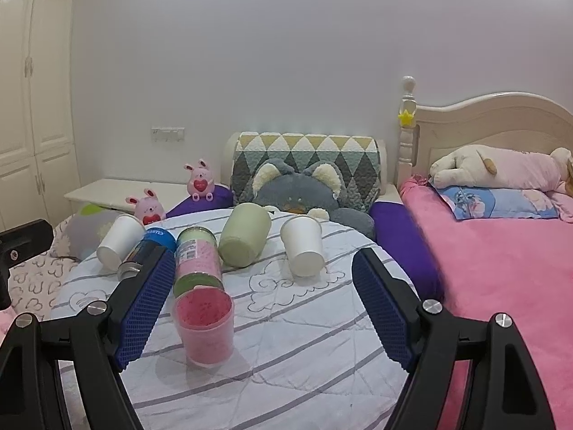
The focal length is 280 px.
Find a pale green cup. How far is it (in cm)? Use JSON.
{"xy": [245, 240], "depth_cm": 42.3}
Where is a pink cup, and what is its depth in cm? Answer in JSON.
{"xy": [205, 326], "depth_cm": 23.3}
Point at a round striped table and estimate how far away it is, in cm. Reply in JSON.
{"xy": [290, 367], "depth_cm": 24.3}
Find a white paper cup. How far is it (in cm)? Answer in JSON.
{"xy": [119, 242], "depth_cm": 40.6}
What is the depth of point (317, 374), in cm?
23.0
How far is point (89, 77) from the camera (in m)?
1.63
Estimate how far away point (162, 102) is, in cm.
152.6
